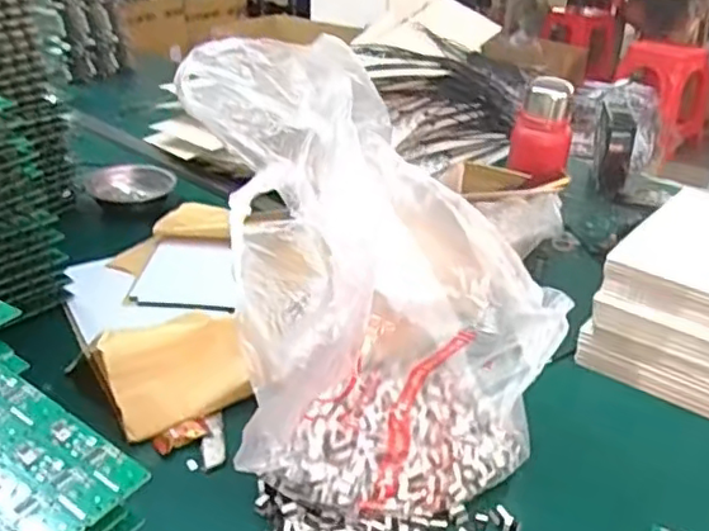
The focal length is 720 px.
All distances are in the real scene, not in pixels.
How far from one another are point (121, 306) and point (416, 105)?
2.046ft

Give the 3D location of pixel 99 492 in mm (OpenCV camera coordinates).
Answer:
(-133, 118, 377)

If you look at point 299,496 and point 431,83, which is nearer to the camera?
point 299,496

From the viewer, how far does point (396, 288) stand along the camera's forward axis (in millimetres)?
561

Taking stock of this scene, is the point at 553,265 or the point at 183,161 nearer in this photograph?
the point at 553,265

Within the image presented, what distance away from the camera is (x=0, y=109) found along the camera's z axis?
69.7 centimetres

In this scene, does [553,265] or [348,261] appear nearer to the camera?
[348,261]

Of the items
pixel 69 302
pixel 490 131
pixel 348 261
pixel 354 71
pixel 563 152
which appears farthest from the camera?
pixel 490 131

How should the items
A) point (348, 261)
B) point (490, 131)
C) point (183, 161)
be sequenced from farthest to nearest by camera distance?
point (490, 131) > point (183, 161) > point (348, 261)

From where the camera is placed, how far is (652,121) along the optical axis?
2276 millimetres

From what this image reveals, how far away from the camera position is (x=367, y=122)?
561 mm

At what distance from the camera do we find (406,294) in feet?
1.852

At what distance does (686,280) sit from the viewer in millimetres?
673

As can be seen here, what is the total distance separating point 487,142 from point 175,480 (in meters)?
0.863

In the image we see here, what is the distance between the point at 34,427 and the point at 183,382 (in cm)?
25.5

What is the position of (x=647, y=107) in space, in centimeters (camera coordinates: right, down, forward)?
(91.4, -49.4, 226.3)

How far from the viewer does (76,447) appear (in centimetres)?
39.6

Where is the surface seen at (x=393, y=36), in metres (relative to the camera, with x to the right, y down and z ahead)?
(0.115, -0.673, 2.128)

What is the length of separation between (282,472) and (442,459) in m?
0.126

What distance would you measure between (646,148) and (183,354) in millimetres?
1858

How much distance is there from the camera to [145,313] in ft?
2.676

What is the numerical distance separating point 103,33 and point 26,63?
26.98 inches

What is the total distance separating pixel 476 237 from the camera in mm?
564
